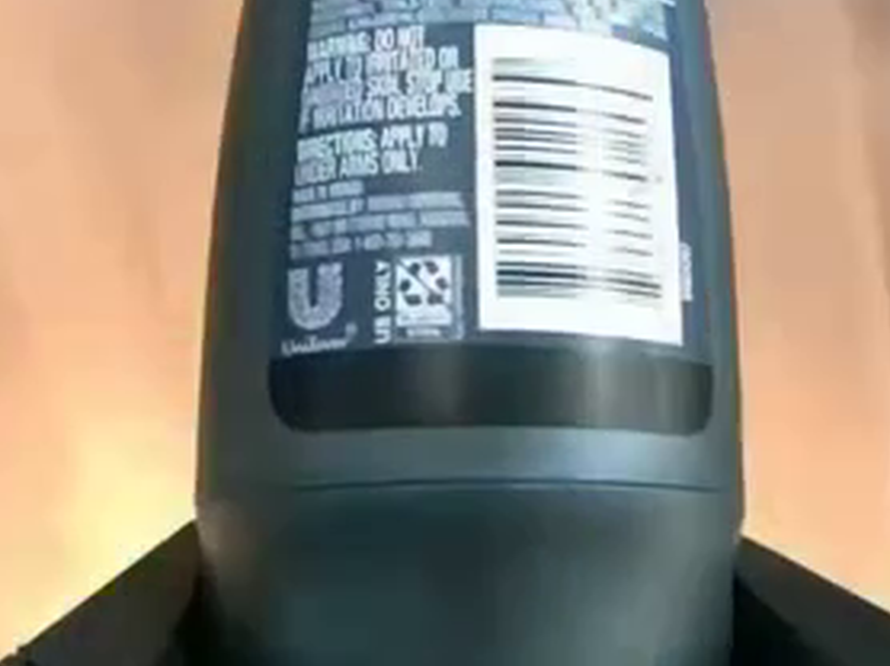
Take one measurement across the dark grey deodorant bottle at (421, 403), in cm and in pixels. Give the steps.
Actual size ~ 4.3 cm
Opposite edges: (203, 403), (737, 403)
Size in the image = 737 - 203 = 534 px
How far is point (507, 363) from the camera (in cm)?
7.4
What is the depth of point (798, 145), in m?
0.164
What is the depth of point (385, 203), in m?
0.077
